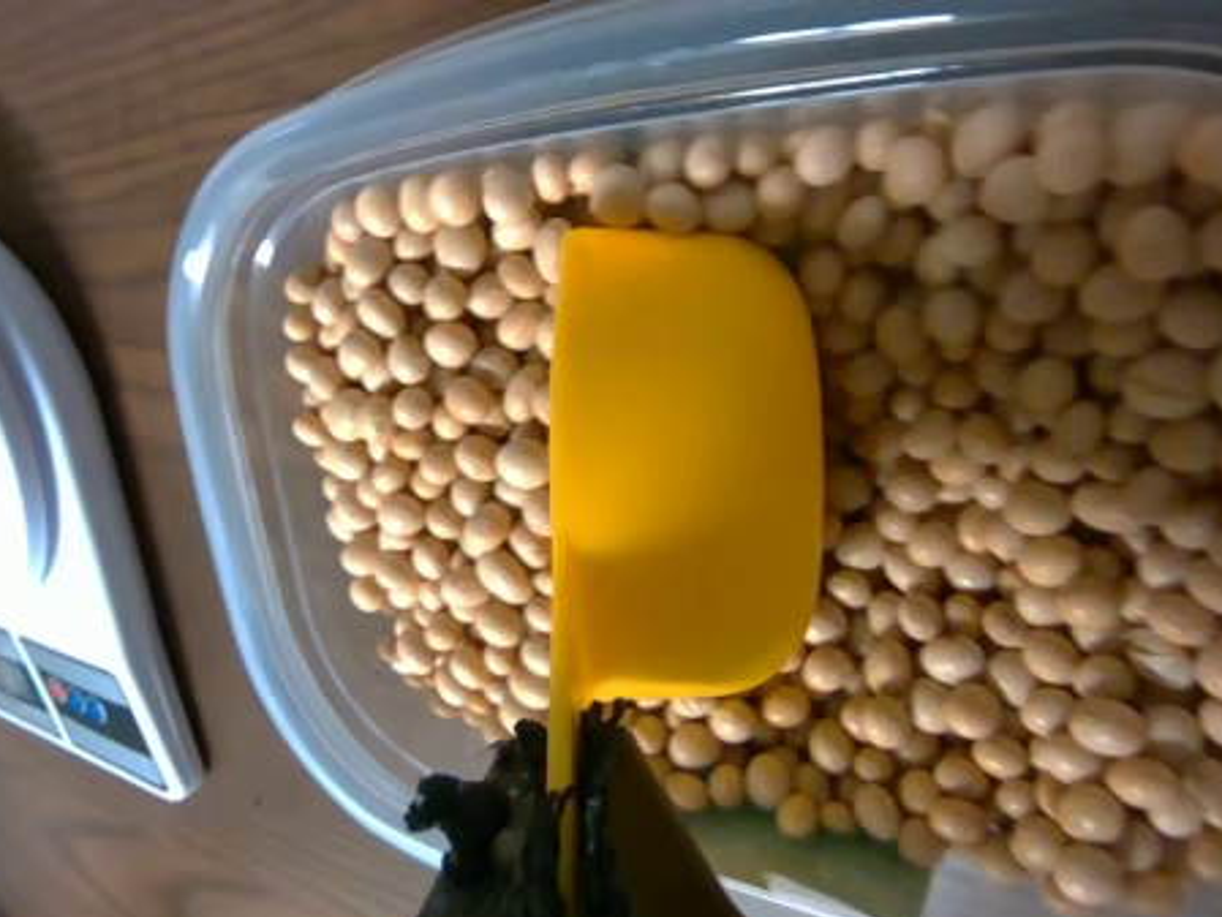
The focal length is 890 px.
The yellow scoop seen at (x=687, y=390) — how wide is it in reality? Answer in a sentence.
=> My estimate is 31 mm.
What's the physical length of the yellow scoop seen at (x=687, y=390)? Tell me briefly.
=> About 54 mm, I think.
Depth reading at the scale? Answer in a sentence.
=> I'd estimate 312 mm.
